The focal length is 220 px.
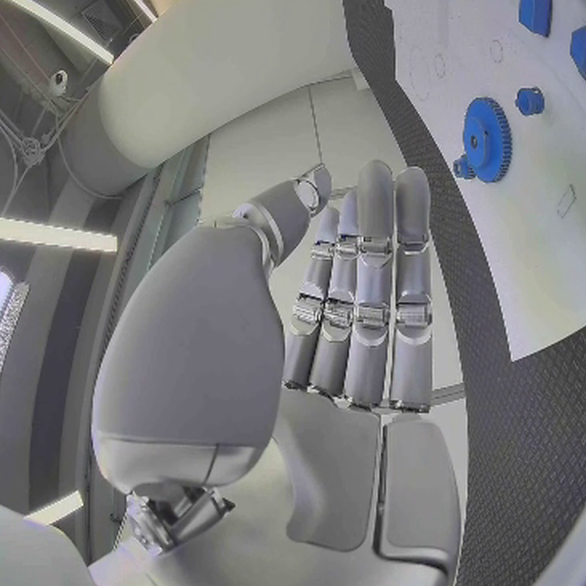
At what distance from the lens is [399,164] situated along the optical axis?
3.301ft

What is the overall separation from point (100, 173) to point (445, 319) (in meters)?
2.325

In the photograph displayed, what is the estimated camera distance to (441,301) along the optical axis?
0.831 m

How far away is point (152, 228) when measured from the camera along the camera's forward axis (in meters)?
1.624

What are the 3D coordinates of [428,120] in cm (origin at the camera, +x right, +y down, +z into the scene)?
(19.0, -17.7, 22.8)

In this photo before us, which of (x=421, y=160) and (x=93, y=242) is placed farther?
(x=93, y=242)

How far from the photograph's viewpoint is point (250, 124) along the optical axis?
1.391 meters

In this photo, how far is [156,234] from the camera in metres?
1.669

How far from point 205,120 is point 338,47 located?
0.874m

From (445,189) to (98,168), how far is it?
2012 millimetres

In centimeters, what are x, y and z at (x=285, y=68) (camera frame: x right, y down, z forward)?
(-1.1, -95.9, 91.6)

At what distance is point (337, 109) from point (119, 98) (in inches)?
55.08

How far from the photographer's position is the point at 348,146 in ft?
3.642

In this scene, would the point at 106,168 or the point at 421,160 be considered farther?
the point at 106,168

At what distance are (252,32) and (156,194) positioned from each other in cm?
144.1

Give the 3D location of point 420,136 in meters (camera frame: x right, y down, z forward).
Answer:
(0.200, -0.182, 0.269)

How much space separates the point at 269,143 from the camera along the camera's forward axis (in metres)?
1.282

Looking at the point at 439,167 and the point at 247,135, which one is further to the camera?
the point at 247,135

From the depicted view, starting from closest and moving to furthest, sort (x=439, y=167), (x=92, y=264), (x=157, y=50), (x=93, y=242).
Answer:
(x=439, y=167)
(x=157, y=50)
(x=93, y=242)
(x=92, y=264)

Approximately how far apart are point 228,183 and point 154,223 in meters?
0.891

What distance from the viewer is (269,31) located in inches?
29.08

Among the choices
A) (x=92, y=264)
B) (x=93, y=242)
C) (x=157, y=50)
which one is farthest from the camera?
(x=92, y=264)

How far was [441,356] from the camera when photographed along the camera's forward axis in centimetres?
78.3
